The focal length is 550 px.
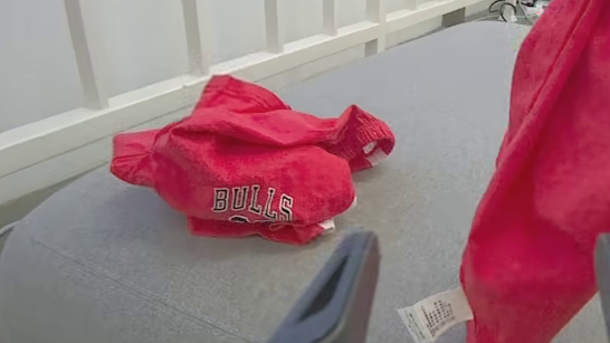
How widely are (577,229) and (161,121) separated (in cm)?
82.8

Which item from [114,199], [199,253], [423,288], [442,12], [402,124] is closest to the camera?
[423,288]

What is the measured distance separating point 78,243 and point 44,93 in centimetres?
68.7

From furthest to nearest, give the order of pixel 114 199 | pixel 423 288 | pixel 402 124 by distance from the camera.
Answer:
pixel 402 124, pixel 114 199, pixel 423 288

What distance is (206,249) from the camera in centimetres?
45.6

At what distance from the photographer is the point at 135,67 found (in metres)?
1.18

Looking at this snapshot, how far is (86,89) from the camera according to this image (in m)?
0.89

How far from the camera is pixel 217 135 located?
42.5 centimetres

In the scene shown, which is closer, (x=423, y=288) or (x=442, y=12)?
(x=423, y=288)

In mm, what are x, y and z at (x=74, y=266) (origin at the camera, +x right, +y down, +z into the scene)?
(-173, 75, 481)

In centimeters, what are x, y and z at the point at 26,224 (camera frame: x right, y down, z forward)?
(-22.8, 4.7, 53.5)

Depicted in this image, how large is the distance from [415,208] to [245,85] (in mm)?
176

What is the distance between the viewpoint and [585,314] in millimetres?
368

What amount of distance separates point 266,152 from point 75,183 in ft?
0.70

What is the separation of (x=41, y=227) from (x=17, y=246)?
0.03 meters

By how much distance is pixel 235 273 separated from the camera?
0.43 m

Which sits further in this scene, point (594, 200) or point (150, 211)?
point (150, 211)

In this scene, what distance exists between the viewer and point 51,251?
498 mm

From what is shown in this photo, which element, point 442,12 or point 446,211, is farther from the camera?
point 442,12

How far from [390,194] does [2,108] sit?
804 millimetres

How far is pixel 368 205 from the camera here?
0.48 metres

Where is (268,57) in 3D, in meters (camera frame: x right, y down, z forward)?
(-0.063, -0.222, 1.153)

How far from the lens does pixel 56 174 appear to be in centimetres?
110.1
